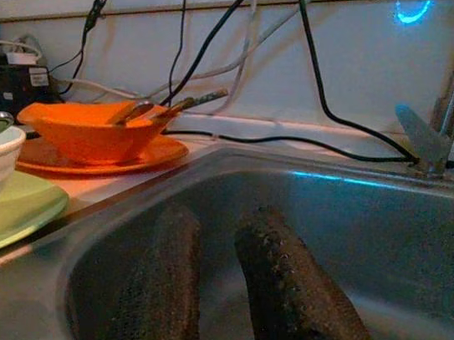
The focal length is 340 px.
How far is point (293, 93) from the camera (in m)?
0.47
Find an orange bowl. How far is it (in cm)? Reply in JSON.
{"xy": [76, 127], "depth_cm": 32.7}
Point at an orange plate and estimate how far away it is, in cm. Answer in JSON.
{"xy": [41, 155], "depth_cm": 40.7}
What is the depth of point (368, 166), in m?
0.42
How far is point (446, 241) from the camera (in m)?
0.35
